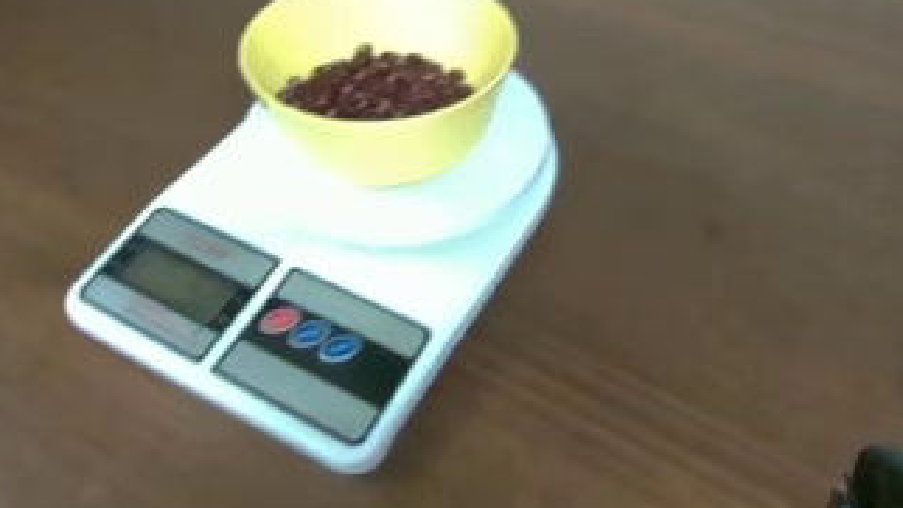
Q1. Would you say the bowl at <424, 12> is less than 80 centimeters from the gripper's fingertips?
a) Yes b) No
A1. a)

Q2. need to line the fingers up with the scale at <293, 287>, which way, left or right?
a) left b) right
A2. a)

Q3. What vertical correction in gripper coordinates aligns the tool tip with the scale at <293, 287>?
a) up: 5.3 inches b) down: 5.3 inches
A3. b)

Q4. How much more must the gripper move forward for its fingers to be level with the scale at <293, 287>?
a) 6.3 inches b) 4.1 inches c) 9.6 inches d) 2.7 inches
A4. c)

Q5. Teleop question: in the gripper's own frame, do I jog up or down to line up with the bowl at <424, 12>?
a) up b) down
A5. b)

